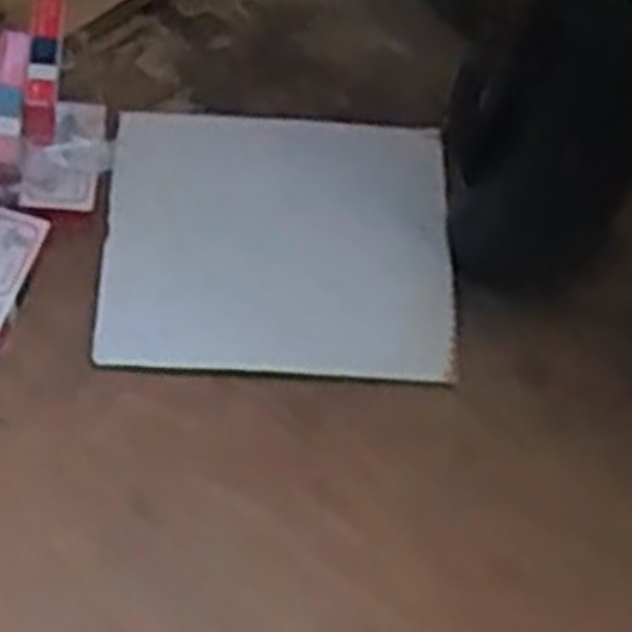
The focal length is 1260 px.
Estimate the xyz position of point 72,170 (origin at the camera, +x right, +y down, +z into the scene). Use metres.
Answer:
(-0.119, -0.071, 0.609)

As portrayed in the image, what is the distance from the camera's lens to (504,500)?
583mm

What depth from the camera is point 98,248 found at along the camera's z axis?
2.039ft

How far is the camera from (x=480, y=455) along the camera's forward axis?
1.948 feet

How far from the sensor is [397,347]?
24.14 inches

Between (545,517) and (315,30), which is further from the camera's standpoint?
(315,30)

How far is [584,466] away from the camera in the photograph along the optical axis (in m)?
0.601

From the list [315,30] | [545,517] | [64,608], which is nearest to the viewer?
[64,608]

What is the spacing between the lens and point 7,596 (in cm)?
53.0

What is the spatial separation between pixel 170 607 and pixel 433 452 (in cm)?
14.1

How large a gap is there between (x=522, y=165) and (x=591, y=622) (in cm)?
20.2

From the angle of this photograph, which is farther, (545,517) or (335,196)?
(335,196)

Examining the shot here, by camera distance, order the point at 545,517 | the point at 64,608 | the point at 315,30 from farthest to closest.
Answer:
the point at 315,30 > the point at 545,517 > the point at 64,608

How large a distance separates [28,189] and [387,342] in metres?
0.191

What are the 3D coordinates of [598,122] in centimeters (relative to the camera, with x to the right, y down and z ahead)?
(12.1, -8.3, 54.2)

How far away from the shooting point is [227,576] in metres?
0.546

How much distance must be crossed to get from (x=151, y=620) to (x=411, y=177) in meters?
0.267

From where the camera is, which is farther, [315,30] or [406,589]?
[315,30]

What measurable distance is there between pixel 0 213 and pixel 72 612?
199 millimetres

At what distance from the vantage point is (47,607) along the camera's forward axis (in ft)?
1.736

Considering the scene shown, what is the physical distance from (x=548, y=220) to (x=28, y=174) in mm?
253

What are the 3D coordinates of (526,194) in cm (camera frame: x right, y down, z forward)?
(9.7, -5.6, 58.2)

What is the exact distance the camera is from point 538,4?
49.5cm
